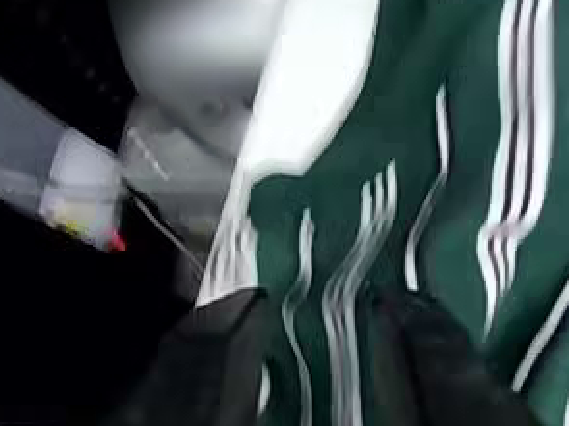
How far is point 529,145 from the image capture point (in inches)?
5.99

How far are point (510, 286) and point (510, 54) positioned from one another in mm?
66

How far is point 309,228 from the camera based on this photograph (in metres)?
0.18

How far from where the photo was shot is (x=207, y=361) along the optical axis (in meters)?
0.07

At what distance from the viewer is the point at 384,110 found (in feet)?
0.59

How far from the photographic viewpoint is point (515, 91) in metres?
0.16

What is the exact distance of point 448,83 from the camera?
0.17 metres

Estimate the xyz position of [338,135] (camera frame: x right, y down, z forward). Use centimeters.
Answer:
(1.7, -2.4, 18.5)

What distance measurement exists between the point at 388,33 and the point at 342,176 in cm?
5.2

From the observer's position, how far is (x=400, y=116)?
0.576 ft

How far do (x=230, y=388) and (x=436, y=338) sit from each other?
2.7 centimetres

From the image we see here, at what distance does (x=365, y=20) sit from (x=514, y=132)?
69 mm

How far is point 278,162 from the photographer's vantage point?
19.0 cm

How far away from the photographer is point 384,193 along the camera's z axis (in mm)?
172

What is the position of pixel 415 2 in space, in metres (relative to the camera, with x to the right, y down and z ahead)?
(0.043, -0.069, 0.191)

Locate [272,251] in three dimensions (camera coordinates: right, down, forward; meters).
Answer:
(-0.003, 0.012, 0.180)

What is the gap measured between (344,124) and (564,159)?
6.7 cm
